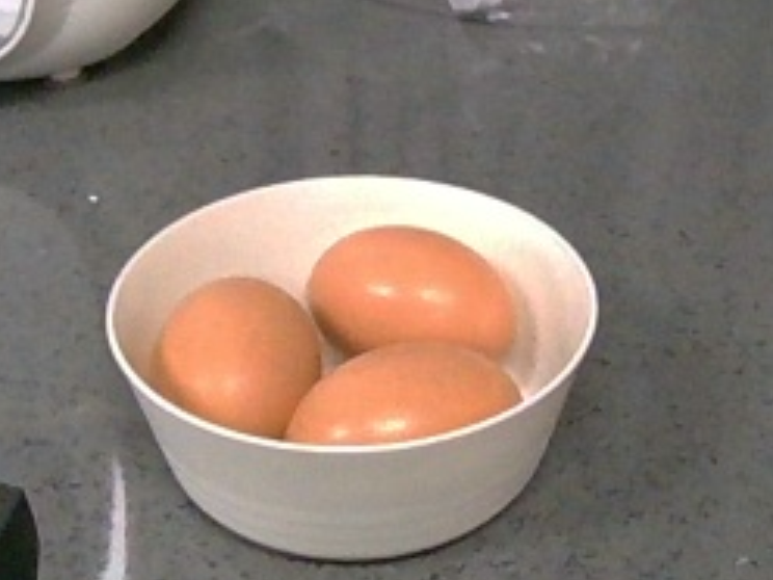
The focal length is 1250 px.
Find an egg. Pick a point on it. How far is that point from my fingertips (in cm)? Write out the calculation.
Where the fingertips would meet: pixel (511, 519), depth ≈ 10.0 cm
Egg: pixel (235, 363), depth ≈ 29.5 cm
Forward = object depth - fingertip depth = 29.5 - 10.0 = 19.5 cm
Right of the fingertips ≈ -5.0 cm
Down from the fingertips ≈ 0.7 cm
Straight-line distance = sqrt(forward^2 + right^2 + down^2) = sqrt(19.5^2 + (-5.0)^2 + 0.7^2) = 20.1 cm
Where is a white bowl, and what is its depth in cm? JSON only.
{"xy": [400, 497], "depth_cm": 27.3}
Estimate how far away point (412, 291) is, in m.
0.326
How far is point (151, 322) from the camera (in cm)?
31.2
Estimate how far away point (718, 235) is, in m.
0.425
